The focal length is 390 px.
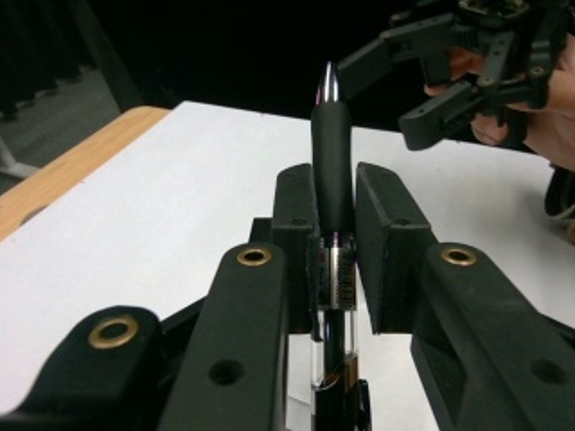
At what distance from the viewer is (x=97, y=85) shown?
234.6 cm

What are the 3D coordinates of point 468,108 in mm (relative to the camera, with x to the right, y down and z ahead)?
(95, -56, 200)

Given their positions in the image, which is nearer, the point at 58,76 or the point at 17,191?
the point at 17,191

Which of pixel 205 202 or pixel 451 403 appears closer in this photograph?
pixel 451 403

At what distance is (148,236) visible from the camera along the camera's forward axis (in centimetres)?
36.7

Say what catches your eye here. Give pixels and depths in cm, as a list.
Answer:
- pen [331, 162]: 9.8 cm

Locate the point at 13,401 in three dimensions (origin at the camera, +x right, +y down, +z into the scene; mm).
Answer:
(-179, 122, 262)

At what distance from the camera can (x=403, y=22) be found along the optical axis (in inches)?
10.77

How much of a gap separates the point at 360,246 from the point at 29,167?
6.311ft

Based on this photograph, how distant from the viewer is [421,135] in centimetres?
20.3

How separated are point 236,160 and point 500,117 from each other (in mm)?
286

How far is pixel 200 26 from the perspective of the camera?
3.369 ft

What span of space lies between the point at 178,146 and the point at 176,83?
86.3cm

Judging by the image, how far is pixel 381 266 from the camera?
79 millimetres

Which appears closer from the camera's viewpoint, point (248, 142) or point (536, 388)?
point (536, 388)

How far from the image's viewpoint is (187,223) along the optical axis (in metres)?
0.38

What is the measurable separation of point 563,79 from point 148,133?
1.480 ft

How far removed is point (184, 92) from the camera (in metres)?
1.25
